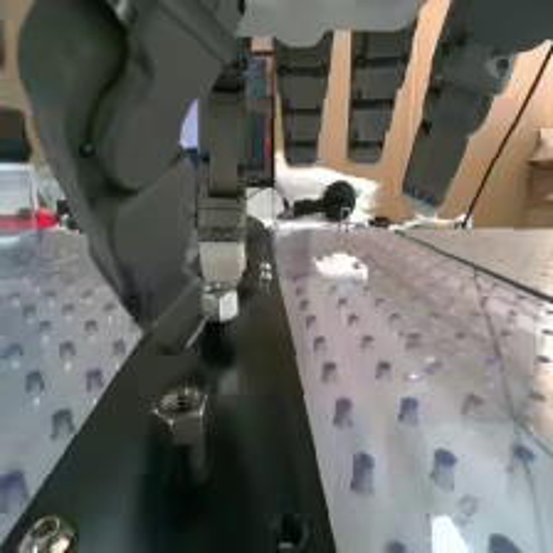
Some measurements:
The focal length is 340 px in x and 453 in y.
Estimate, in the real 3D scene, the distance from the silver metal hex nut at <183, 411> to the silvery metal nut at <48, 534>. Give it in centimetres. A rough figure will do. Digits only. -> 3
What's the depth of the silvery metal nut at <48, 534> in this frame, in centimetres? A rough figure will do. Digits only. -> 7
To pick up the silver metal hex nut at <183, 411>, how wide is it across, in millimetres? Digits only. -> 12
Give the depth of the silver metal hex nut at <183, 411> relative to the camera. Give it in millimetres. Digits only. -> 83
